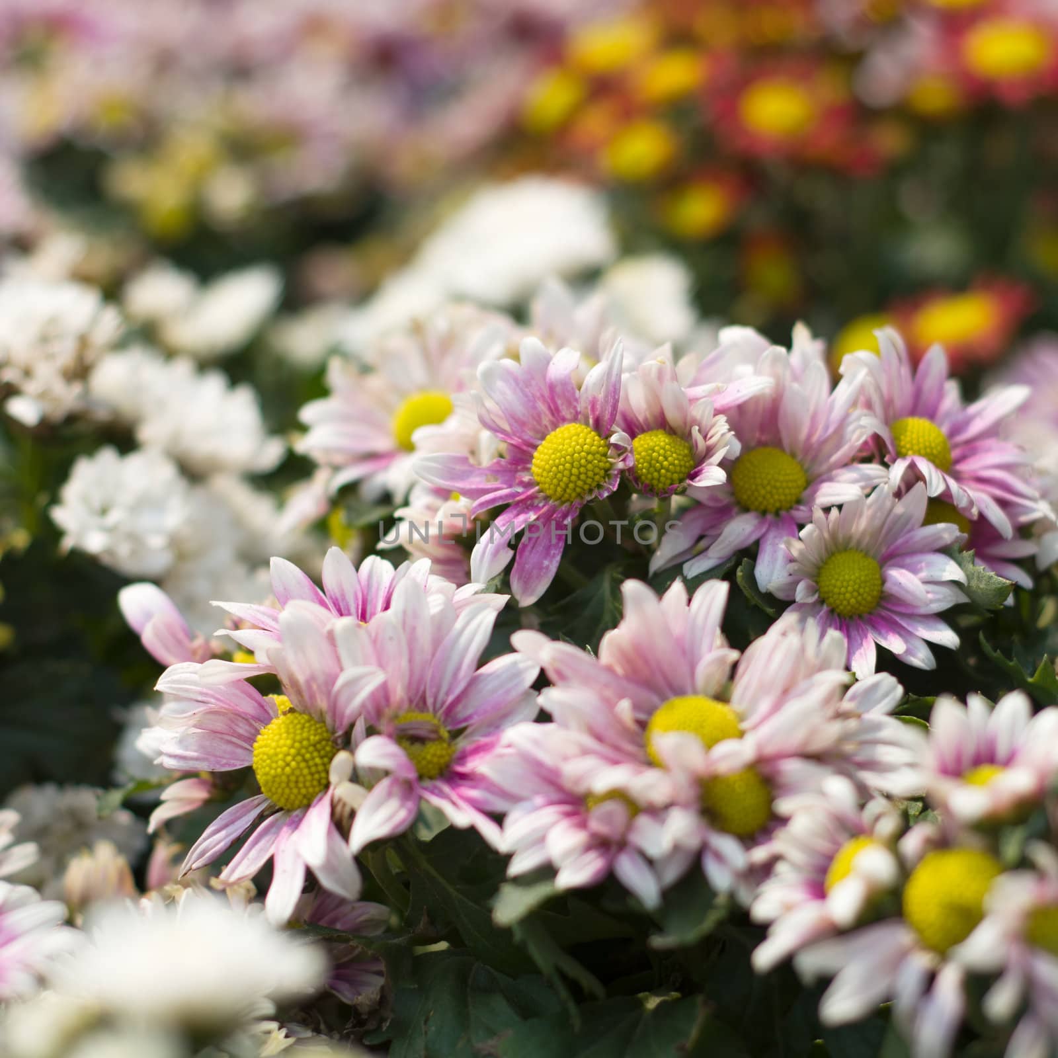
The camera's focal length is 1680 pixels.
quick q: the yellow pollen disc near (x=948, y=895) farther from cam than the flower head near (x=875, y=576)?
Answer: No
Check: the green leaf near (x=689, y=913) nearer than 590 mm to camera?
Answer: Yes
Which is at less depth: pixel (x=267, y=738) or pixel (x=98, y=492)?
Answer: pixel (x=267, y=738)
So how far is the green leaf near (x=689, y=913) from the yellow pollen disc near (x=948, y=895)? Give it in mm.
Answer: 40
